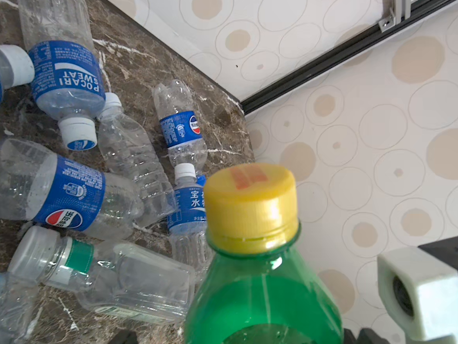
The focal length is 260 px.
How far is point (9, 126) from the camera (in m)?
0.245
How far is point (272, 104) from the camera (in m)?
0.786
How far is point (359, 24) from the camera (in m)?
0.627
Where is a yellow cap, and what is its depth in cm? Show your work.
Position in the image: (251, 204)
Edges: (206, 212), (297, 206)
Size in pixels = √((297 - 206)² + (212 - 206)²) = 91 px
True size ≈ 2.9 cm
Distance from the camera = focal length × true size / size in pixels = 260 × 2.9 / 91 = 8.3 cm
